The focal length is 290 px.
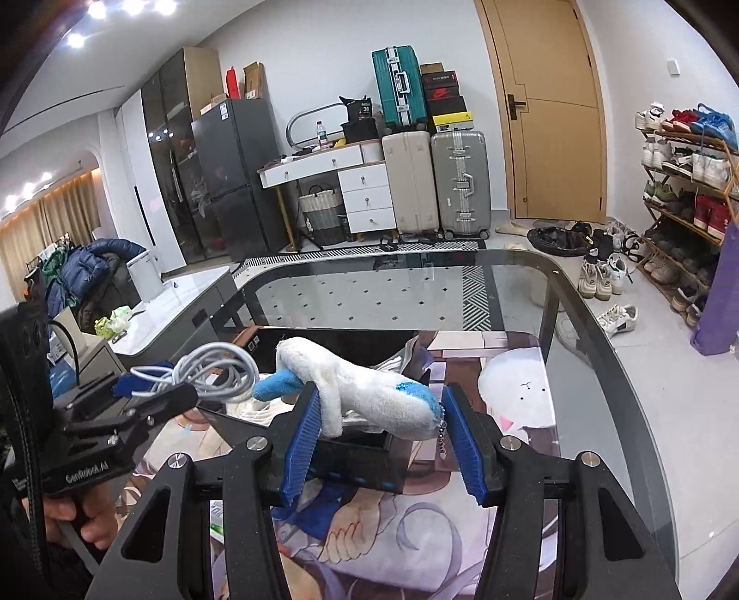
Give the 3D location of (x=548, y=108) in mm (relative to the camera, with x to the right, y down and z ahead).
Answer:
(1286, -1640, 1447)

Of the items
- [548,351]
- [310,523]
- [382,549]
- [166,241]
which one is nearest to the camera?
[382,549]

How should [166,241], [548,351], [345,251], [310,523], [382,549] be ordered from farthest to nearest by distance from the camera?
[166,241]
[345,251]
[548,351]
[310,523]
[382,549]

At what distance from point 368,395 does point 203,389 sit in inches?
4.80

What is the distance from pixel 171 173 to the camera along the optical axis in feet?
6.473

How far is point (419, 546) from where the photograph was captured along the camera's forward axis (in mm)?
156

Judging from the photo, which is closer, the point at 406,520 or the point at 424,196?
the point at 406,520

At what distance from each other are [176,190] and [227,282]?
6.944 ft

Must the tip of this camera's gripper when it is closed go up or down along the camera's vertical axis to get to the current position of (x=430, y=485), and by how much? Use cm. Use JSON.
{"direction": "down", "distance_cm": 9.7}

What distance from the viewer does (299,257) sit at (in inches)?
81.84

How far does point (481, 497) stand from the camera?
61 mm

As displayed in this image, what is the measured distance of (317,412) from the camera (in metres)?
0.109

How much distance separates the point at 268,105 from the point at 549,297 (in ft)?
8.798

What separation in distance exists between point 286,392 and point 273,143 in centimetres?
261.2

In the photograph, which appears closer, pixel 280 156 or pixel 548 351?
pixel 548 351

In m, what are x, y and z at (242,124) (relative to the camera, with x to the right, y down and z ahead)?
(-1.118, -1.552, 1.655)

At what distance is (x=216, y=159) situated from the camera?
5.813 ft

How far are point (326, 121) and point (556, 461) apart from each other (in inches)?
96.52

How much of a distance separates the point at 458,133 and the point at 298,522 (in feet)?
6.204

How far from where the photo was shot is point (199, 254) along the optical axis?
8.248 feet

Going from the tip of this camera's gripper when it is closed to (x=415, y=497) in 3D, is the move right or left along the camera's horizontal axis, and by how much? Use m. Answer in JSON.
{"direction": "right", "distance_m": 0.024}

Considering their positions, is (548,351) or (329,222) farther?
(329,222)

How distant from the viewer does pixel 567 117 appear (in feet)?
4.724

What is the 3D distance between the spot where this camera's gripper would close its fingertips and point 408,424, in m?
0.028

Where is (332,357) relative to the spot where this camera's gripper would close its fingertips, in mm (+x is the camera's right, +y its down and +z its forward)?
(-25, -19, 0)

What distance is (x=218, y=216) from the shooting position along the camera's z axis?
2.102 meters

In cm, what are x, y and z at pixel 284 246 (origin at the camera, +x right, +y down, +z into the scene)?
(-86.5, -64.6, 233.7)
